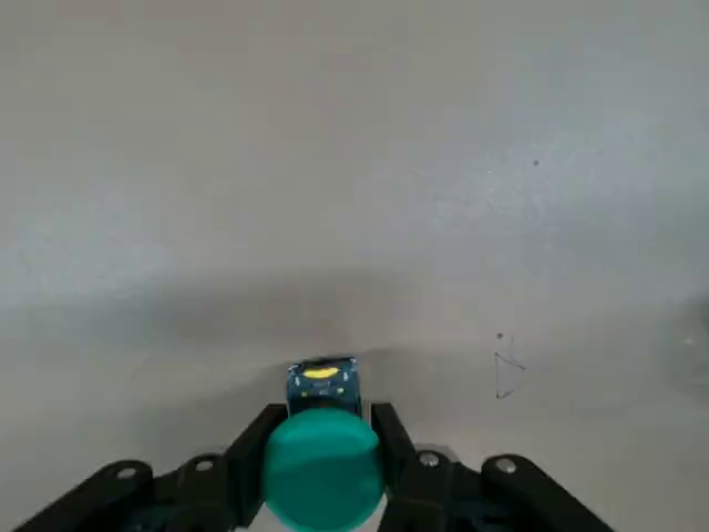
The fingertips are 4.7 cm off the tabletop.
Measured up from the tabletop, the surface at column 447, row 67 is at 0.0 cm.
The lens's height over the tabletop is 20.0 cm.
